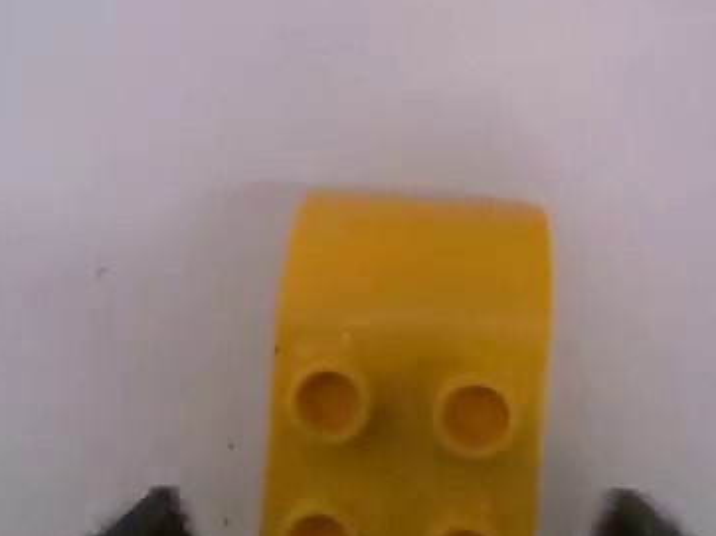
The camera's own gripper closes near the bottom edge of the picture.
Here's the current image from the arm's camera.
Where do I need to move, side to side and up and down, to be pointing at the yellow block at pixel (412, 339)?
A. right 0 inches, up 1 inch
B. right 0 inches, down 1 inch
A. right 0 inches, up 1 inch

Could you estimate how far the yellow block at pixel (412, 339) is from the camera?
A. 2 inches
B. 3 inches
B. 3 inches

